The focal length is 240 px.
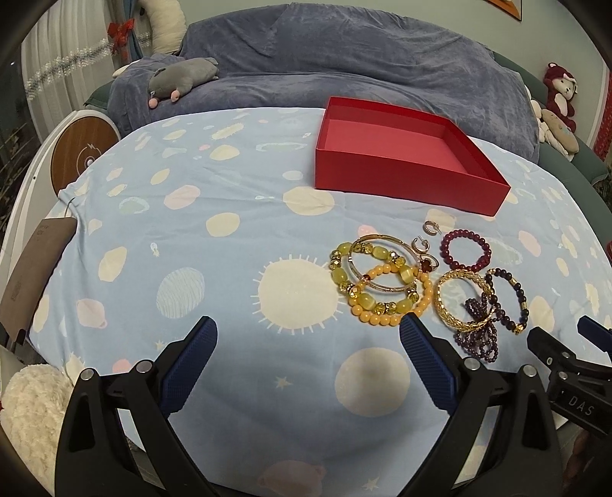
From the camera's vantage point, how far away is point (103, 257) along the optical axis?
0.189 metres

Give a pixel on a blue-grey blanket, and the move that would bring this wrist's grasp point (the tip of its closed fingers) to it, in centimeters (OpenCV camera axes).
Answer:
[344, 69], offset (20.0, -96.3, 82.0)

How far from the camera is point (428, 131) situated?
14.86 inches

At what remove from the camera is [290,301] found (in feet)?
0.555

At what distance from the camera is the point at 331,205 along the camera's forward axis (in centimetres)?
23.6

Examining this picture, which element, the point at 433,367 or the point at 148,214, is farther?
the point at 148,214

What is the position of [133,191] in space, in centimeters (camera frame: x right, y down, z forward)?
(-24.7, -8.1, 26.4)

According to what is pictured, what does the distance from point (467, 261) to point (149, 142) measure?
57.9cm

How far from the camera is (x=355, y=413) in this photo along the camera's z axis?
117 mm

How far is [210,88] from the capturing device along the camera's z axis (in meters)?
0.823

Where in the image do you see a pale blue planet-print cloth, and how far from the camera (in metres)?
(230,214), 0.228 metres

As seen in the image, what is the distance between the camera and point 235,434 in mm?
106

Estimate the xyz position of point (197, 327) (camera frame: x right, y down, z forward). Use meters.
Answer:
(-0.050, 0.037, 0.097)

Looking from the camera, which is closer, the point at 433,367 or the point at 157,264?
the point at 433,367

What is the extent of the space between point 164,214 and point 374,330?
0.242 metres

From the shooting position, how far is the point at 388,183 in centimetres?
23.3

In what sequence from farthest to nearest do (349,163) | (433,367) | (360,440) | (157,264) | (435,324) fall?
(349,163) → (157,264) → (435,324) → (360,440) → (433,367)

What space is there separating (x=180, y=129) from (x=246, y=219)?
0.365 m

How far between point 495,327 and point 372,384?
0.122 meters
